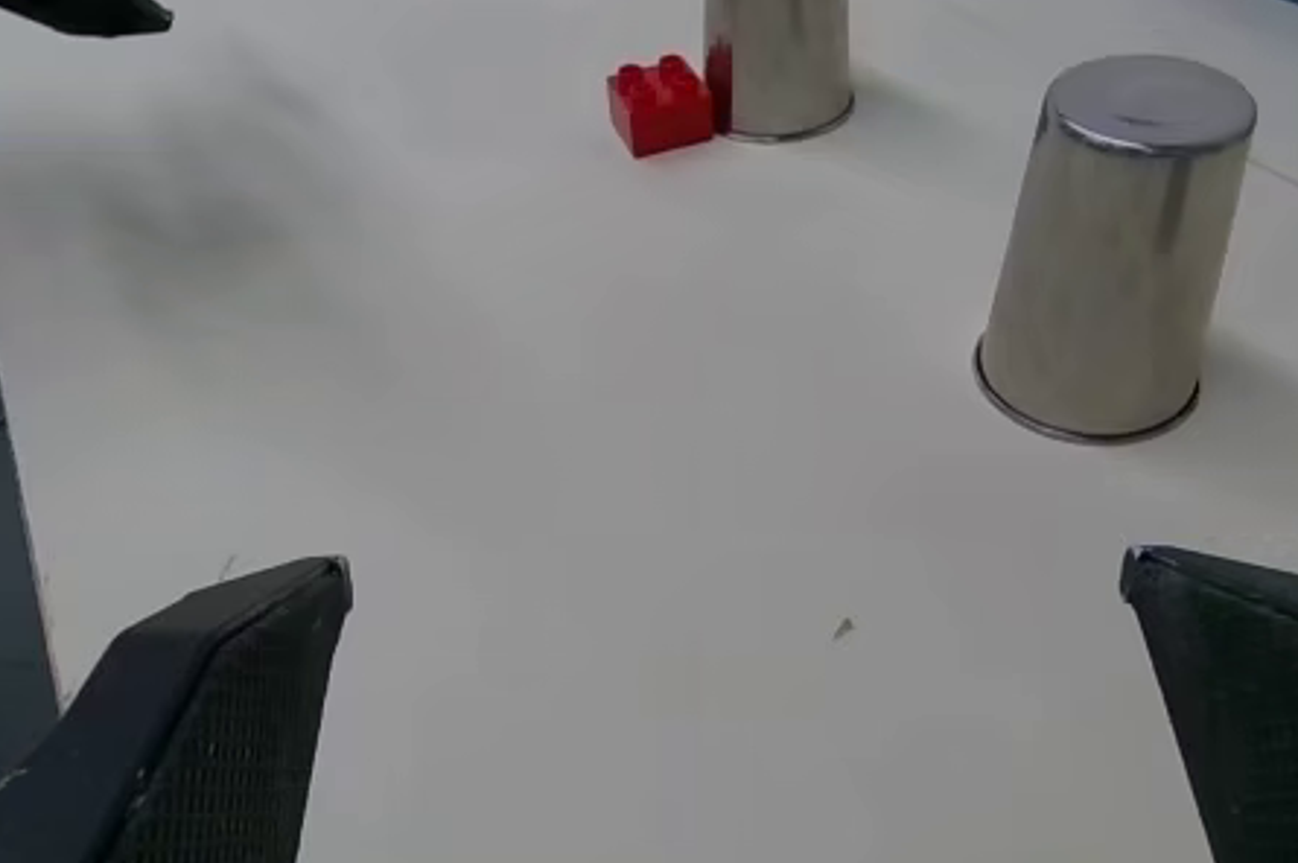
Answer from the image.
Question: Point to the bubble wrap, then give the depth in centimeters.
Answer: Bubble wrap not visible

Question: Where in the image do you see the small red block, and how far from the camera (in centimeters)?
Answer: (663, 103), 41.9 cm

